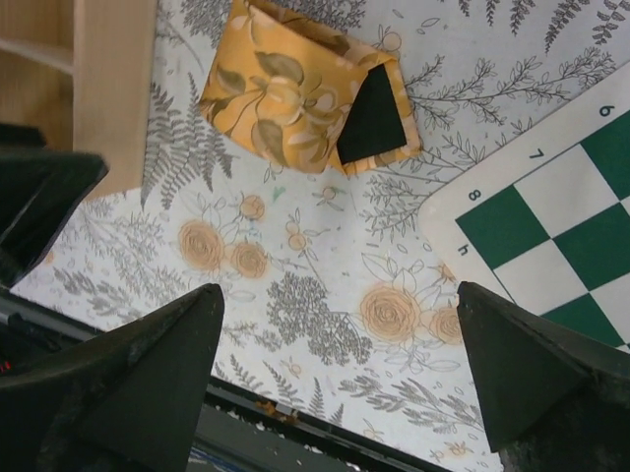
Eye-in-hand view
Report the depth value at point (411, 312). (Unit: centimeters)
27.1 centimeters
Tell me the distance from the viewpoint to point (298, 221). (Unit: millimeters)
284 millimeters
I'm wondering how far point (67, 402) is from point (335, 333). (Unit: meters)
0.241 meters
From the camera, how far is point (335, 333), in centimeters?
30.0 centimeters
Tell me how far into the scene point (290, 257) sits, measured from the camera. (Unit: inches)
11.6 inches
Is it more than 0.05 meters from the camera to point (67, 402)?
Yes
